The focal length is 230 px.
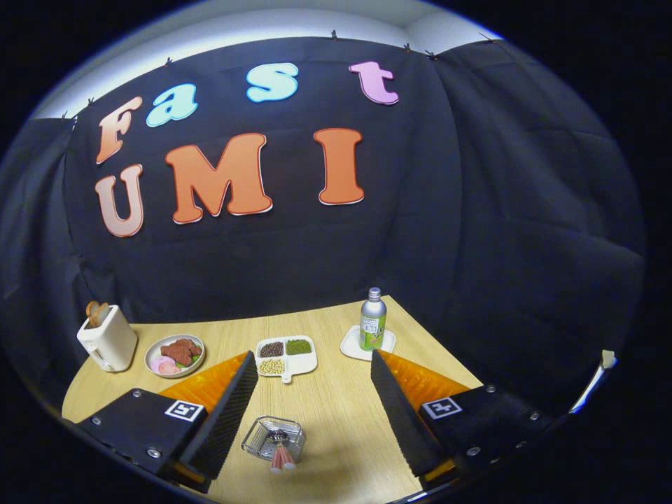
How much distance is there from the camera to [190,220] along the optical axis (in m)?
0.64

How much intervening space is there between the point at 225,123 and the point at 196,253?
1.681ft

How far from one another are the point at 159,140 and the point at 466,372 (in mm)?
1166

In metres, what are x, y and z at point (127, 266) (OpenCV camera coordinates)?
(-0.813, 0.054, 0.622)

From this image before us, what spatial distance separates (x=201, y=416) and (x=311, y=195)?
0.71m

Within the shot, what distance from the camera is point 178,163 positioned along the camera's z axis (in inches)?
22.08

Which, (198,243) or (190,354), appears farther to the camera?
(198,243)

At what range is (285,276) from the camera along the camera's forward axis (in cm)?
77.9

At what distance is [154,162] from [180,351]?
69.9 cm

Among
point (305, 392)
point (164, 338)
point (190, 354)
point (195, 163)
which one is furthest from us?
point (195, 163)

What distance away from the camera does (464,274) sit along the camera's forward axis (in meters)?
0.83

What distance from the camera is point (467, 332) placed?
2.635 feet

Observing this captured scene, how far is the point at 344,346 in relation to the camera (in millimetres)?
525

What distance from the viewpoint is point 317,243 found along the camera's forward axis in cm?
76.9

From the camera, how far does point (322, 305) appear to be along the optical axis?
851 millimetres

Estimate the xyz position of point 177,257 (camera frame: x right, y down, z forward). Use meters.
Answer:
(-0.552, 0.015, 0.666)

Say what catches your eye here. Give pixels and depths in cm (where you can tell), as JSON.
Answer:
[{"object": "wooden table", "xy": [344, 406], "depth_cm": 34.6}, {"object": "wire cutlery holder", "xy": [274, 437]}, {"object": "white coaster", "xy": [352, 346], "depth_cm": 52.6}, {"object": "white toaster", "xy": [106, 338]}]

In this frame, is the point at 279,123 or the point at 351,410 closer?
the point at 351,410
